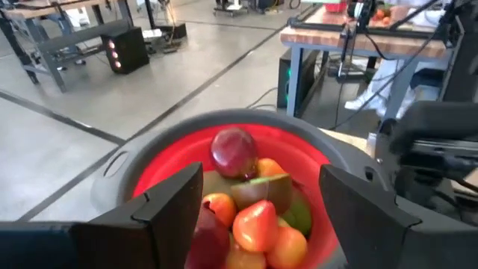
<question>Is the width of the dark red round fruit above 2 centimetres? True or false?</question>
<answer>true</answer>
